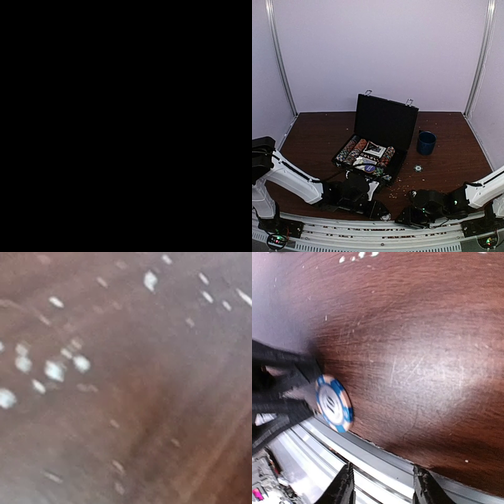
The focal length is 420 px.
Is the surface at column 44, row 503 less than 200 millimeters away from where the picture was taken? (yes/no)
yes
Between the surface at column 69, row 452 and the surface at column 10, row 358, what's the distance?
27 millimeters
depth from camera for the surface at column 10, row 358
99 millimeters
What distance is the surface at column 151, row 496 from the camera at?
110 millimeters
